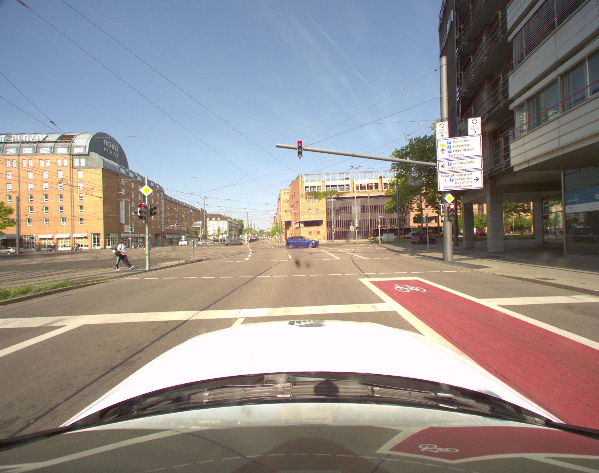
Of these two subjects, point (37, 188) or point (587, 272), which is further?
point (37, 188)

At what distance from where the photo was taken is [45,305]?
5.15 meters

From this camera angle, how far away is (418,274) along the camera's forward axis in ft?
28.2

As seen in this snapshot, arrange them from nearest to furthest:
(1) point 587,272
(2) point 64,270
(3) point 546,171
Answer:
(1) point 587,272 → (3) point 546,171 → (2) point 64,270

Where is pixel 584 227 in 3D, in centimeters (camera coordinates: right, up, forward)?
(1236, 34, 987)

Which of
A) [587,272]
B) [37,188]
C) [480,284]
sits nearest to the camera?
[480,284]

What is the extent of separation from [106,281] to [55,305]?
114 inches

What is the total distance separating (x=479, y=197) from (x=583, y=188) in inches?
262

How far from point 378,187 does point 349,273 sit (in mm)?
62063

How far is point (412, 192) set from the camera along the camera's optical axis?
33.6 m

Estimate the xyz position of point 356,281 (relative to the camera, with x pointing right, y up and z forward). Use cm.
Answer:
(172, -151, 735)

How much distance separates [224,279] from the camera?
8070mm

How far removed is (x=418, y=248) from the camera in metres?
23.1

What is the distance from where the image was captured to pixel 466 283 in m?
6.91

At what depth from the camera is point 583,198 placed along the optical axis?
9.84 meters

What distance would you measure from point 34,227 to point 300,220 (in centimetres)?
6448

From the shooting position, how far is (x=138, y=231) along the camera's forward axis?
222ft

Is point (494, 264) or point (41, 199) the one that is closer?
point (494, 264)

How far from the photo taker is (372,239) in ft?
166

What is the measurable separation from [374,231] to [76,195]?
231ft

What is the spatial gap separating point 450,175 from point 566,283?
25.7ft

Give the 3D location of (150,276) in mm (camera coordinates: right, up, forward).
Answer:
(-6080, -1631, 8896)

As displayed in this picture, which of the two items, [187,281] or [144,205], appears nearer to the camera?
[187,281]
